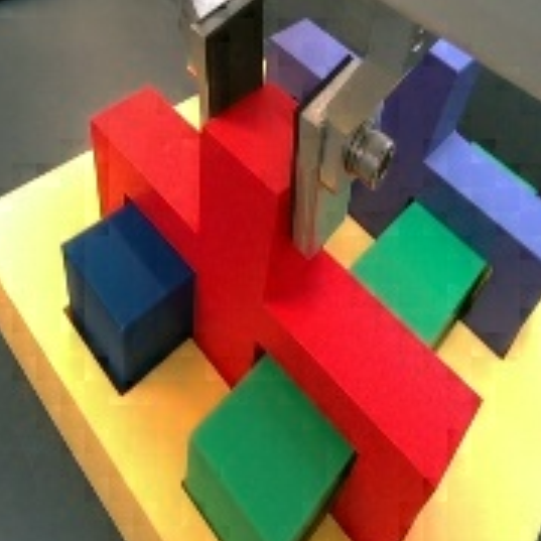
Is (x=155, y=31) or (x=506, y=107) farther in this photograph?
(x=155, y=31)

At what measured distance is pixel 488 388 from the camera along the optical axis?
0.207 m

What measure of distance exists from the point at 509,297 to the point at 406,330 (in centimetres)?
8.1

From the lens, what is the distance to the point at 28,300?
18.2 cm

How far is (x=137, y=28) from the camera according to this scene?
40.4 cm

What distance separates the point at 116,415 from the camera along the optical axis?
16.5 centimetres

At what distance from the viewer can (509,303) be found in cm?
20.6

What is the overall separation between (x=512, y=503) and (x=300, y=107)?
143 mm

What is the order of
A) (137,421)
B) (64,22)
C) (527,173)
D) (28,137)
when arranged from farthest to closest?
1. (64,22)
2. (527,173)
3. (28,137)
4. (137,421)

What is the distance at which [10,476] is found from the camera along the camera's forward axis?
0.649 ft

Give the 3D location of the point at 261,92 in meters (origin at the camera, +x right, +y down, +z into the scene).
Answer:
(-0.003, -0.041, 0.146)

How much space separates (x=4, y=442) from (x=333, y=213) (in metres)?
0.170

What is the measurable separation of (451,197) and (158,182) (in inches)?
4.91

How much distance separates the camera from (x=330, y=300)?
0.497 feet

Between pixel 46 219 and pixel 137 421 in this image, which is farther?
pixel 46 219

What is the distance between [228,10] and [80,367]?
0.359 ft

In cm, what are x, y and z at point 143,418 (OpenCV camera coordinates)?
(-4.6, 4.0, 16.7)

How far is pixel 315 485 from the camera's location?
0.138 m

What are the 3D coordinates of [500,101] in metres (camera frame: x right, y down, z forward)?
(0.156, -0.086, 0.329)

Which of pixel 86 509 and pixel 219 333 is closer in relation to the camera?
pixel 219 333

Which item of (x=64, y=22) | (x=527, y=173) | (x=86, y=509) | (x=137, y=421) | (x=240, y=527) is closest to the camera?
(x=240, y=527)

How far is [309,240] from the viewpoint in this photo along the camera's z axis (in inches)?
5.20

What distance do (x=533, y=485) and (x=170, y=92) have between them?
0.304m
